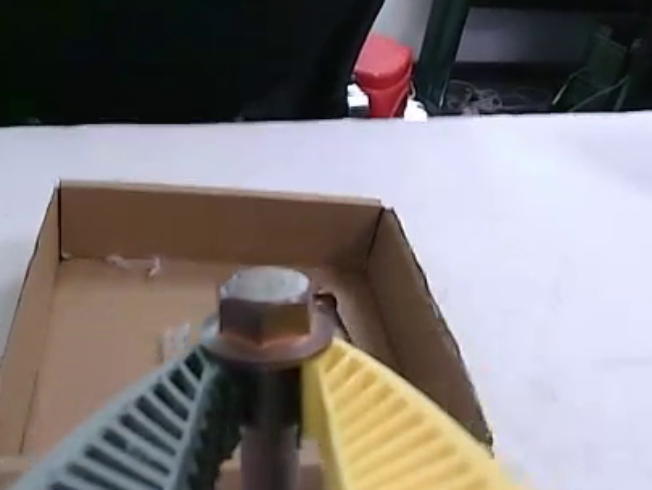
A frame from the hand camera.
Which sits further from the lens, the cardboard box @ 221,223 or the spot at 42,153?
A) the spot at 42,153
B) the cardboard box @ 221,223
-> A) the spot at 42,153
Along the viewing direction, how far away is the spot at 13,18?
A) 526 millimeters
B) 362 millimeters
-> A) 526 millimeters
distance from camera to the bolt @ 264,434?
A) 121 millimeters
B) 624 millimeters
C) 209 millimeters
D) 361 millimeters
-> A) 121 millimeters
